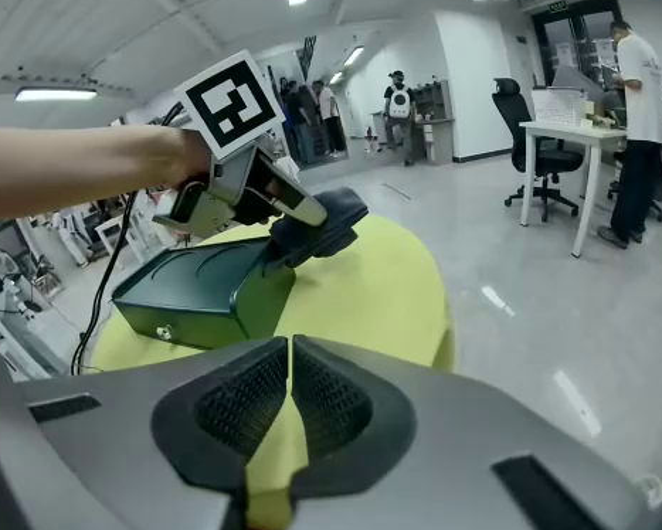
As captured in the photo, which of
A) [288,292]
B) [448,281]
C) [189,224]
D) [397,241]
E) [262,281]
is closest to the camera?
[189,224]

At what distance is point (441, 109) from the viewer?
9.139 ft

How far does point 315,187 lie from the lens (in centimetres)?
352.7

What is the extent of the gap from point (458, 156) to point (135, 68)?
5.362m

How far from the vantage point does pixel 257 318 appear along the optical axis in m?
0.221

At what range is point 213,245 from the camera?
31.6cm

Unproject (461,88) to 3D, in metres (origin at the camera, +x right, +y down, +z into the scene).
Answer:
(2.153, -2.579, 2.475)

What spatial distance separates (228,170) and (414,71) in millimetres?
4666

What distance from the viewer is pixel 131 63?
4.595 feet

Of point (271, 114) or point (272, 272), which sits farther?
point (272, 272)

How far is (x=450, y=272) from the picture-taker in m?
1.316

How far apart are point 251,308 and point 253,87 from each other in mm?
204

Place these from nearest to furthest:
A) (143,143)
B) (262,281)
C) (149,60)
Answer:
(143,143), (262,281), (149,60)

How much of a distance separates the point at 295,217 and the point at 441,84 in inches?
155.47

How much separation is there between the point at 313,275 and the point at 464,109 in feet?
12.984

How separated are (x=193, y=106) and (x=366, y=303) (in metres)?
0.268

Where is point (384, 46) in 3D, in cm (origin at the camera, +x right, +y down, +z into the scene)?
(136.5, -445.3, 314.9)

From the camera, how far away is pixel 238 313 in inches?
7.51

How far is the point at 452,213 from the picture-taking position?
1895 millimetres

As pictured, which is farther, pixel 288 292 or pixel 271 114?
pixel 288 292

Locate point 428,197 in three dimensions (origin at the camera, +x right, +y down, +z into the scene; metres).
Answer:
(1.109, -0.717, 2.273)

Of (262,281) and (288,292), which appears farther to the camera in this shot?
(288,292)

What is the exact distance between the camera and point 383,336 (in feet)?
0.748
